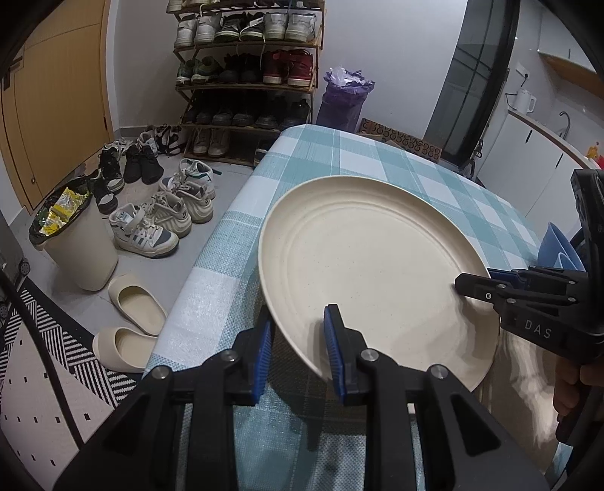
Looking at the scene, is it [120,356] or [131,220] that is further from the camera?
[131,220]

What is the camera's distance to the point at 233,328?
14.4 cm

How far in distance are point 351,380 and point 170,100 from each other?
5.494ft

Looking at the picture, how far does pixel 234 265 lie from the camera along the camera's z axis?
0.585 feet

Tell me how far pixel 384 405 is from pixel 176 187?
89.3 cm

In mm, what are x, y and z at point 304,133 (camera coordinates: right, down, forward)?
(7, -220, 398)

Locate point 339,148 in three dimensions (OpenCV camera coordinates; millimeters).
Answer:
(68, -180, 375)

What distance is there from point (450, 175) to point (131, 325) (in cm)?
91.1

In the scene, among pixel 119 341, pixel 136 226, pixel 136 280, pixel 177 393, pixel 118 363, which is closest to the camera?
pixel 177 393

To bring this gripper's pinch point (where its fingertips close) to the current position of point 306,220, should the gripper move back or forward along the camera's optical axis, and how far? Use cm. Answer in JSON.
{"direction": "forward", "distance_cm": 4.4}

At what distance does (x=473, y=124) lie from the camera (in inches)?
53.22

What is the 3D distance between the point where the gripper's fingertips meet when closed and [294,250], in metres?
0.044

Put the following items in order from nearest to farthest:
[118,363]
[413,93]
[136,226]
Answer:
[118,363] → [136,226] → [413,93]

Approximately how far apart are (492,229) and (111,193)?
1289 mm

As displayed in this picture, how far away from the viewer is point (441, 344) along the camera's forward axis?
134 mm

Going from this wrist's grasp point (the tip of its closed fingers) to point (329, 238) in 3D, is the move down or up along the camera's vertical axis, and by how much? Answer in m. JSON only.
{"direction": "up", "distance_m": 0.044}

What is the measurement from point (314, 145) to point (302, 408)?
37.1 cm

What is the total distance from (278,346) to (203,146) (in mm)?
1242

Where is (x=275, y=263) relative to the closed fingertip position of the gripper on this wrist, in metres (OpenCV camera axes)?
(-0.015, -0.027, 0.010)

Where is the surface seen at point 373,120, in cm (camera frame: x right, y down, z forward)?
(38.4, -69.2, 104.6)

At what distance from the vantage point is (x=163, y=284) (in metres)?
0.616

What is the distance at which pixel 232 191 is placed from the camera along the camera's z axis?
95.3 centimetres

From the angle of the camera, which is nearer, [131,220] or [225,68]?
[131,220]

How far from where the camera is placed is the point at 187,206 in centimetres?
73.5

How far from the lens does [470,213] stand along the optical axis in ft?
1.076

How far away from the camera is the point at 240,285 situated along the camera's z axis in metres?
0.168
